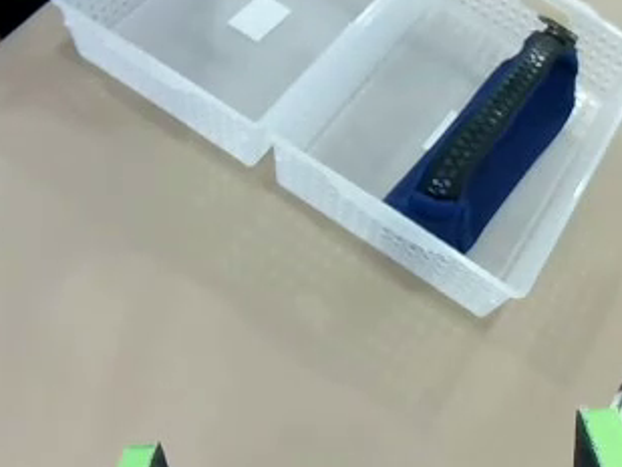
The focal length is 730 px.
Of point (602, 45) and point (296, 405), the one with the larger depth is point (602, 45).
The camera sees point (260, 79) at a depth of 0.615 meters.
From where the picture was taken, point (546, 77) is about 0.546 meters away.
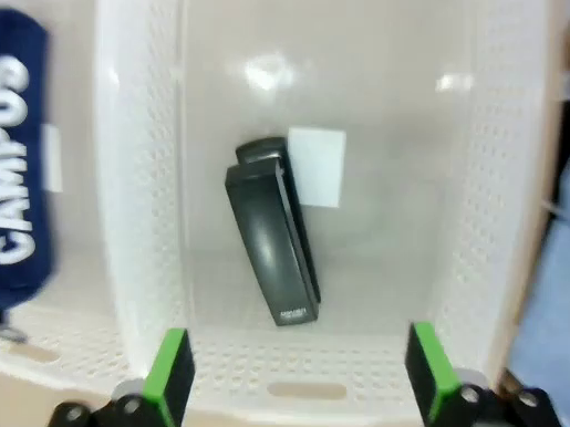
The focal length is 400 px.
Of point (249, 228) and point (322, 149), the one with the larger depth is point (322, 149).
The camera sees the stapler at (273, 246) at a depth of 0.220 meters.
From where the picture was taken, point (93, 396) is about 0.337 meters away.
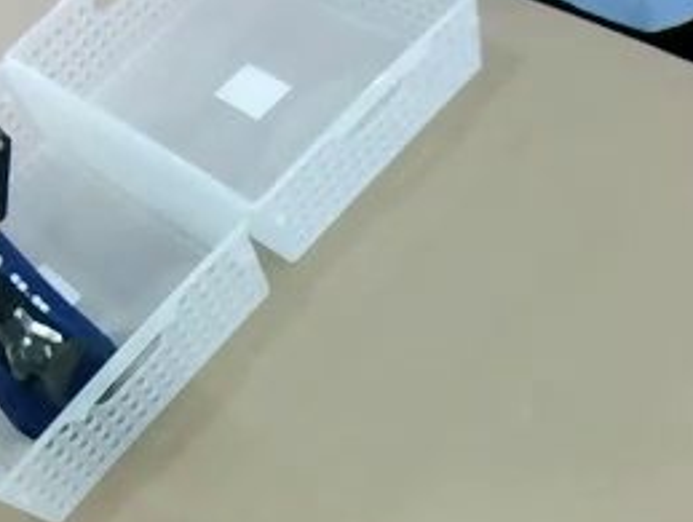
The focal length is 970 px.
Of the pouch at (28, 341) and point (193, 20), the one with the larger depth is point (193, 20).
The camera sees point (507, 295) at a depth of 0.545 meters.
From where the picture was taken, point (311, 129) is about 0.657 meters away.
